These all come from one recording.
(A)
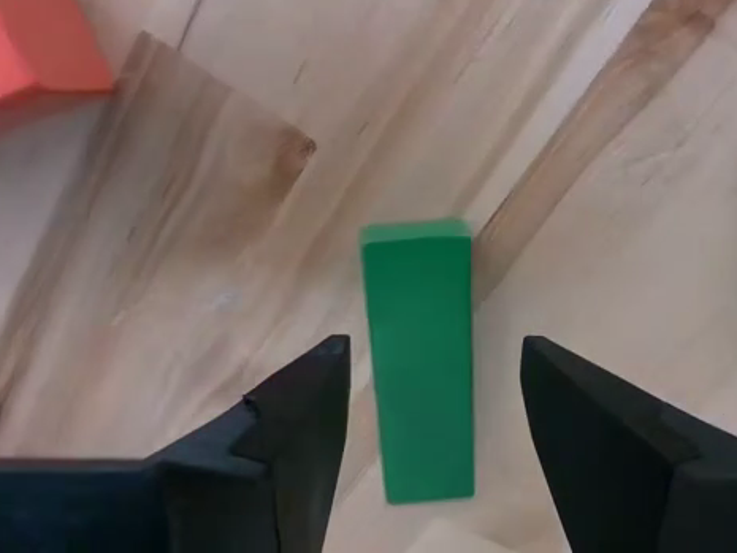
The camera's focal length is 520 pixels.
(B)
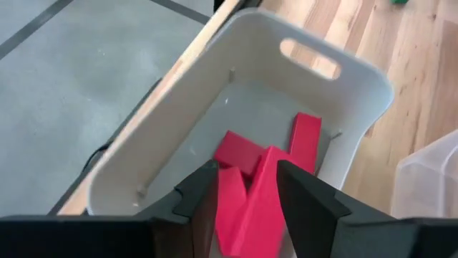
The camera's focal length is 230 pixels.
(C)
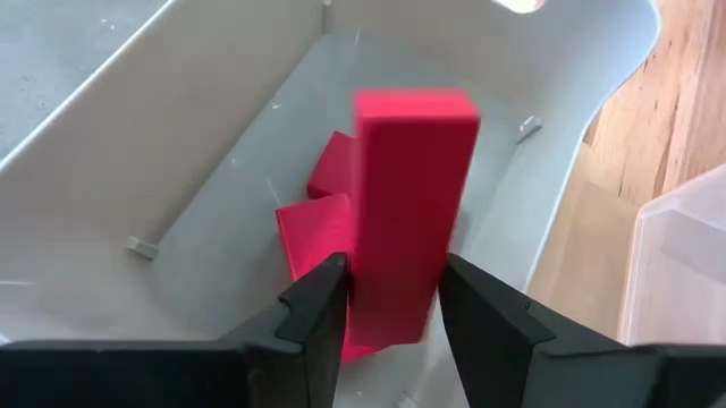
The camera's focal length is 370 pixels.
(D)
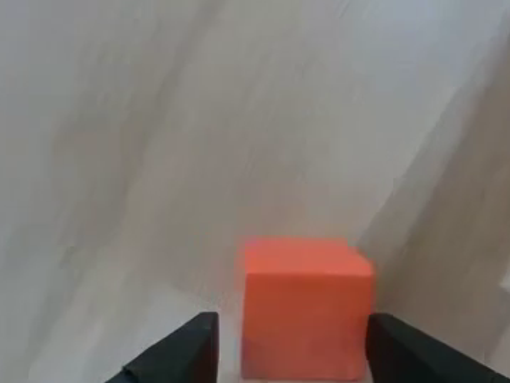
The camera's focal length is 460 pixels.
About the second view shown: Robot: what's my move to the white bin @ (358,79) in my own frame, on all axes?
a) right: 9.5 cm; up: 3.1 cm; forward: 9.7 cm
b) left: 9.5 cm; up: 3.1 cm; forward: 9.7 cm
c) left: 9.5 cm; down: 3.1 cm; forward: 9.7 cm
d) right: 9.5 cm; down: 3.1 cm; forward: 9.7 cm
a
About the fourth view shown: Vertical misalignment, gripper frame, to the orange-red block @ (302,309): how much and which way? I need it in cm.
up: 0.9 cm
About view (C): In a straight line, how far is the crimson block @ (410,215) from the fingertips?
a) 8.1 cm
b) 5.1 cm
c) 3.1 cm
c
